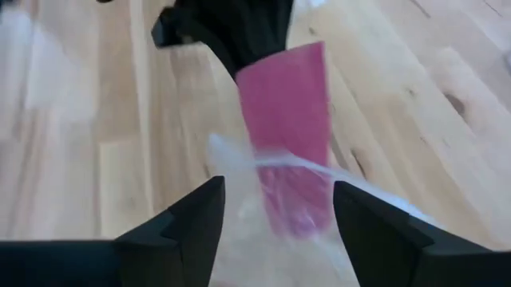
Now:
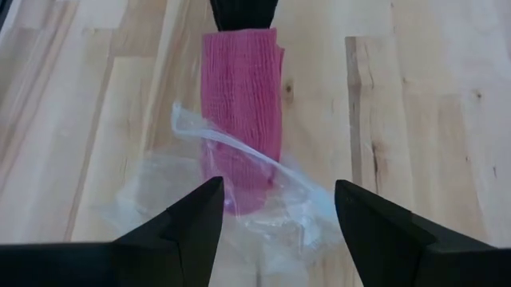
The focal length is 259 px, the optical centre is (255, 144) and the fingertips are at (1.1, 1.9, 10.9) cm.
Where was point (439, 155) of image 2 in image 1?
[403, 144]
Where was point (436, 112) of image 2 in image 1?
[388, 113]
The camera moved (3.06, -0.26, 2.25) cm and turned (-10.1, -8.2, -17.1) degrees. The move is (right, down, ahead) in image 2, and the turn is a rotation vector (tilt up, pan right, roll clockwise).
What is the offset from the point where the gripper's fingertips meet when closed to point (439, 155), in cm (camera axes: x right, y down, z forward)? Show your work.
Same point in image 1: (403, 144)
Lens distortion: small
With the camera's turn undone = (403, 144) rotated by (10.1, 8.2, 17.1) degrees = (456, 150)
Disparity in x = 456 − 439 = 17 px
Pixels from centre = 456 − 255 = 201 px
Depth = (focal length × move right − pixels from centre × move ahead) / disparity = (259 × 3.06 − 201 × 2.25) / 17 = (792.54 − 452.25) / 17 = 340.29 / 17 = 20.0 cm
Right of the camera = (x − centre x) × depth / focal length = (439 − 255) × 20.0 / 259 = 14.2 cm
Down from the camera = (y − centre y) × depth / focal length = (155 − 144) × 20.0 / 259 = 0.8 cm
From the fingertips = (right, down, depth) − fingertips = (14.2, 0.8, 20.0) − (1.1, 1.9, 10.9) = (13.1, -1.1, 9.1) cm
Would closing now pinch that exact spot? no
